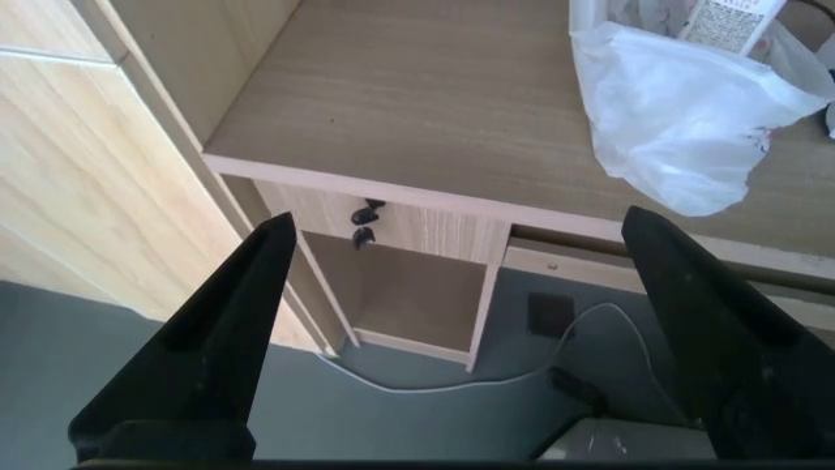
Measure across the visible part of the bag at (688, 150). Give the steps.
True size ≈ 13.0 cm
Edges: (680, 213), (703, 46)
Apparent size = sqrt((703 - 680)^2 + (213 - 46)^2) = 169 px
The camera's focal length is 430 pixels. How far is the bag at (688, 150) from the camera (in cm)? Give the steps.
Distance = focal length * true size / apparent size = 430 * 13.0 / 169 = 33.1 cm
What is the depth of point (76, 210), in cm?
57.7
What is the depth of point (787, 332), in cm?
8.1
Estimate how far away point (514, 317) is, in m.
1.087
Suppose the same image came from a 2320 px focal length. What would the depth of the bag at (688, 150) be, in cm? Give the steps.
Distance = focal length * true size / apparent size = 2320 * 13.0 / 169 = 178.5 cm
